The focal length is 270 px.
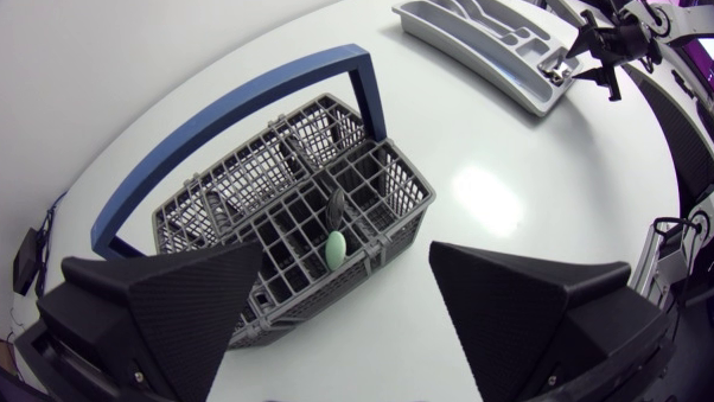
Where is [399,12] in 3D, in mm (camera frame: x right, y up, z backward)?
(88, 371, -433)

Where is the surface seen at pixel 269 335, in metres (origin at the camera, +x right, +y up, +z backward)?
(-0.084, -0.134, -0.232)

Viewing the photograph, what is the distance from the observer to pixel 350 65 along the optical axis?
0.137 meters

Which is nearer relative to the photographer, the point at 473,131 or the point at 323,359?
the point at 323,359

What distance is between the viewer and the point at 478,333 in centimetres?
7.3

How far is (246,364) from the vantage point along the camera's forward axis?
0.822ft

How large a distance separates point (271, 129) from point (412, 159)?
7.44 inches

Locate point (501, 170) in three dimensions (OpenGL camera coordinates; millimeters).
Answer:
(196, 39, -326)

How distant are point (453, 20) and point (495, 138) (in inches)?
11.06

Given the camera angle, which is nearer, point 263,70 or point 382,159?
point 382,159

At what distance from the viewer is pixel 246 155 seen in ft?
0.765

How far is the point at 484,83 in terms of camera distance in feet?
1.304

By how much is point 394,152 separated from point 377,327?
7.15 inches

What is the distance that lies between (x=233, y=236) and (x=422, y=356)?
220 millimetres

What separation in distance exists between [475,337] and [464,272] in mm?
23

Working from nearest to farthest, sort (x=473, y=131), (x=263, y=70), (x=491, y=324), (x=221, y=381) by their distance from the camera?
(x=491, y=324), (x=221, y=381), (x=473, y=131), (x=263, y=70)

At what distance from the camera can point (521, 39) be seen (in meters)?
0.387

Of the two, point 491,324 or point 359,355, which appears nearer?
point 491,324

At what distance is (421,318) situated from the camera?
0.262 meters

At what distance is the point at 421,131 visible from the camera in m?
0.364

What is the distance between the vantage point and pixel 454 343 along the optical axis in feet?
0.806

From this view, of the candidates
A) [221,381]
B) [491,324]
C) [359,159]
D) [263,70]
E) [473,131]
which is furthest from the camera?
[263,70]

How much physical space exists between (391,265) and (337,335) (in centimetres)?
9.8
